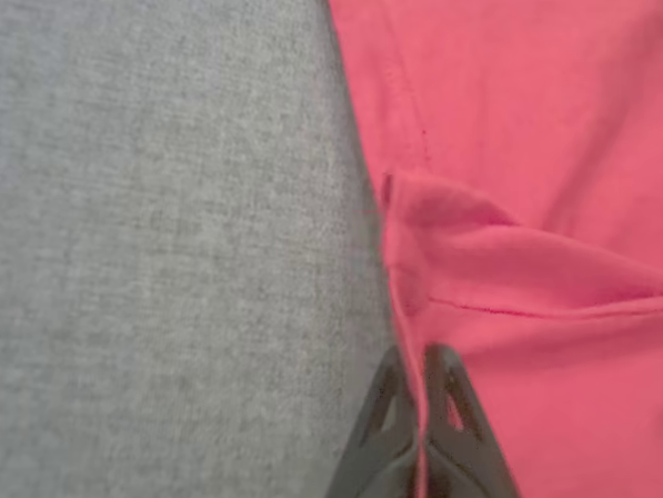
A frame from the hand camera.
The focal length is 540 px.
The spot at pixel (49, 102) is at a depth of 12 centimeters.
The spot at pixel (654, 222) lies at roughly 15 centimeters from the camera.
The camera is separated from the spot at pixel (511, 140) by 15 centimeters.
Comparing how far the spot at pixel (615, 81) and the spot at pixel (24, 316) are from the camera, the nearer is the spot at pixel (24, 316).
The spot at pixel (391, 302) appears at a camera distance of 11 centimeters.
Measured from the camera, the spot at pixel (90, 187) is 11 centimeters away.
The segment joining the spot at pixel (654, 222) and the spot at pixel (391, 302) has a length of 9 centimeters.
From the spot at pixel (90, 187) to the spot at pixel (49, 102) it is 2 centimeters.
